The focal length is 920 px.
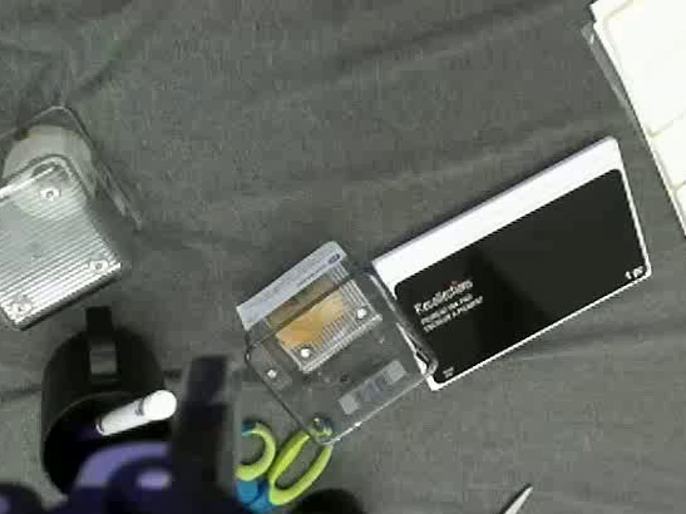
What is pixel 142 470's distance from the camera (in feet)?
0.370

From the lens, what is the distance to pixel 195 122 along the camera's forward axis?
0.594 meters

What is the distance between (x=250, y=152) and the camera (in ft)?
2.011

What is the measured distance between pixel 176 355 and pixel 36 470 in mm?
134

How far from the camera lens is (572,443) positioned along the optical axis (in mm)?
800

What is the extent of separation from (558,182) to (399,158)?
0.122 meters

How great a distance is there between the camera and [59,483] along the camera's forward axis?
0.564m

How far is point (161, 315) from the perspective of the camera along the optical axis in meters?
0.645

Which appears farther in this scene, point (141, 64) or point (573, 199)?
point (573, 199)

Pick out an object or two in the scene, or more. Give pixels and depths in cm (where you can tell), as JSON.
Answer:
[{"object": "clear bowl", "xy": [348, 386]}, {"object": "wooden block", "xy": [311, 322], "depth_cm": 61.2}]

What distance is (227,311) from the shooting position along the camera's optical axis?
0.657m

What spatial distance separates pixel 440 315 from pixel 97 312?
0.820 feet

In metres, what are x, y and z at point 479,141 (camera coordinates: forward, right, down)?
(0.655, 0.096, -0.081)

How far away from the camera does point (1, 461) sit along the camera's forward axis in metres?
0.652

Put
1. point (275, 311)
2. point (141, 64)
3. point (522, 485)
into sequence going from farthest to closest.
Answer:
1. point (522, 485)
2. point (275, 311)
3. point (141, 64)

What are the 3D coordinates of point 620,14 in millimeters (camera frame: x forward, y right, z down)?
(643, 190, -166)

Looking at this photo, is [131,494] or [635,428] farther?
[635,428]

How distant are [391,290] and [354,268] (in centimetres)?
3.2
